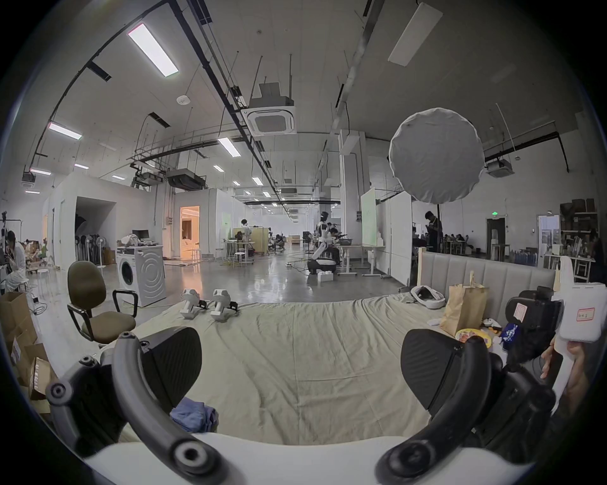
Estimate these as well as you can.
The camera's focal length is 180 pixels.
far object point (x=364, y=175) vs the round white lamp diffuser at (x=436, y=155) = point (x=364, y=175)
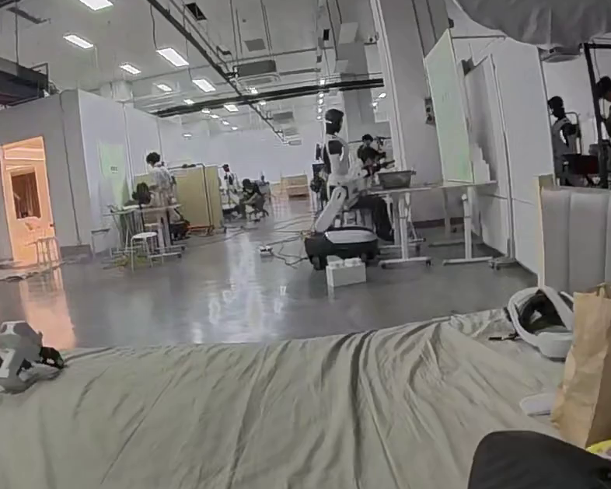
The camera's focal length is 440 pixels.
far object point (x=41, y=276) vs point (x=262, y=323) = point (x=41, y=276)
